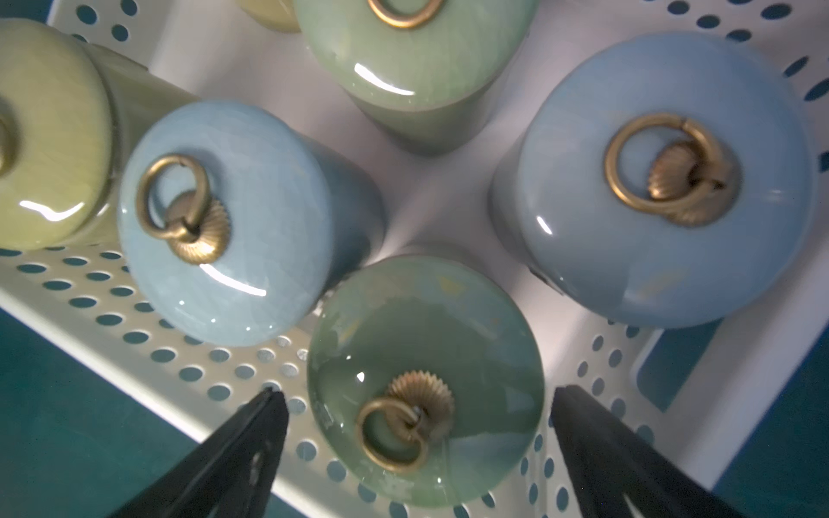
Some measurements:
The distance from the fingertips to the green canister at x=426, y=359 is 2 centimeters.
